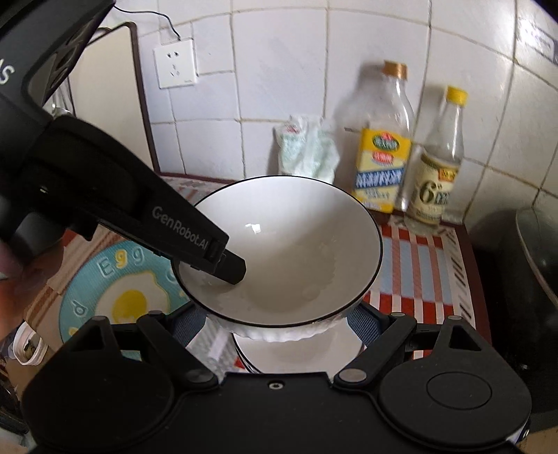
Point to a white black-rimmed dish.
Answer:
(299, 356)

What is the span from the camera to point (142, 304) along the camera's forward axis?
11.00 inches

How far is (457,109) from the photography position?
0.25 metres

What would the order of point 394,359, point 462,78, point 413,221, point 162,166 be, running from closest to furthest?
1. point 394,359
2. point 462,78
3. point 413,221
4. point 162,166

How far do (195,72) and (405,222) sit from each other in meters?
0.45

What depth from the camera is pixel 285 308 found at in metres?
0.13

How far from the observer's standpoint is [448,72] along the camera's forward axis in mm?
250

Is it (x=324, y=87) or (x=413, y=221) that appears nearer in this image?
(x=324, y=87)

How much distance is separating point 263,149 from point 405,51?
30.2 cm

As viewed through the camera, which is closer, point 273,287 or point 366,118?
point 273,287

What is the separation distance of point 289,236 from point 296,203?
0.02 m

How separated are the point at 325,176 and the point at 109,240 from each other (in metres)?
0.39

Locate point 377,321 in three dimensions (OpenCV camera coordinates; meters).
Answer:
(0.043, 0.033, 0.101)

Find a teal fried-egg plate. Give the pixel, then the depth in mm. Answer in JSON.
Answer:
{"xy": [104, 279], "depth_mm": 299}

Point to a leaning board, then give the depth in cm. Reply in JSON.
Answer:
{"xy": [107, 104], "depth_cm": 42.3}

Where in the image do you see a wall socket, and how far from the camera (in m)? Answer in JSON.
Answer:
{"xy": [174, 63], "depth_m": 0.358}

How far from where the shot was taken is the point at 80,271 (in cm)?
28.0

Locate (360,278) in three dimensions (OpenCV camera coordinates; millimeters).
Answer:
(41, 16, 121)

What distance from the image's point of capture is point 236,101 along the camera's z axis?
1.309 ft

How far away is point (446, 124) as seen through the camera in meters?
0.28

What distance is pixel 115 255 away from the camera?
1.032ft
